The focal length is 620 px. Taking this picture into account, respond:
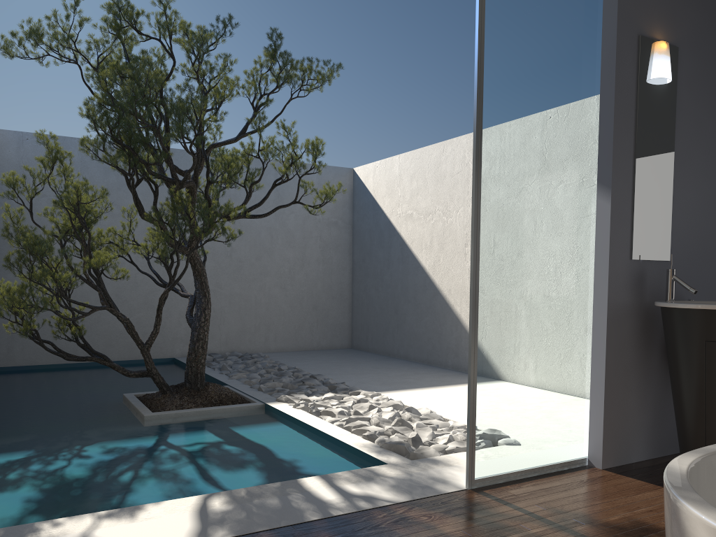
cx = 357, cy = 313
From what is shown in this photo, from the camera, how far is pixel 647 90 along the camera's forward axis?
3565 mm

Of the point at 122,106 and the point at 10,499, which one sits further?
the point at 122,106

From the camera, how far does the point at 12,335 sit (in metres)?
7.29

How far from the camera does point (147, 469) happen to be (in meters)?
3.64

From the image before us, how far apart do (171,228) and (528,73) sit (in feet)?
9.28

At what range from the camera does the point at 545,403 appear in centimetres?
347

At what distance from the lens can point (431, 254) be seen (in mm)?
7738

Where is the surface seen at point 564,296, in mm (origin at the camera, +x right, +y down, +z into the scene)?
(1169, -94, 3500)

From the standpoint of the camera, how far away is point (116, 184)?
7.76 metres

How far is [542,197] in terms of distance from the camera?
3371 mm

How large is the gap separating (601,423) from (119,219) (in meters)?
6.39

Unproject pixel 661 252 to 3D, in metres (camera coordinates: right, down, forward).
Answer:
(1.82, -0.37, 3.71)

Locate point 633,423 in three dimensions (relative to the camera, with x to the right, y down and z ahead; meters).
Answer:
(1.64, 0.66, 3.69)

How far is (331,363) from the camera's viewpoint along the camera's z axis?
7881 mm

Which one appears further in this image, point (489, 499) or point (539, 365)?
point (539, 365)

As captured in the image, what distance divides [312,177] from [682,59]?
600cm

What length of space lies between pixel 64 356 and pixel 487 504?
360cm

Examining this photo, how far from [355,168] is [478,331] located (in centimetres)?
660

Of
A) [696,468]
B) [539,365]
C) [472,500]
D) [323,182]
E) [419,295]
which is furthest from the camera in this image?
[323,182]

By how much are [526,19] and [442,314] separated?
15.1 feet

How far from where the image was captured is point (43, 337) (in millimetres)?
7455

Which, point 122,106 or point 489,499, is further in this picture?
point 122,106

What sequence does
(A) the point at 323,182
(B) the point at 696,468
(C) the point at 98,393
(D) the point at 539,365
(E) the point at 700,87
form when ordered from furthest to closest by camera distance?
(A) the point at 323,182, (C) the point at 98,393, (E) the point at 700,87, (D) the point at 539,365, (B) the point at 696,468
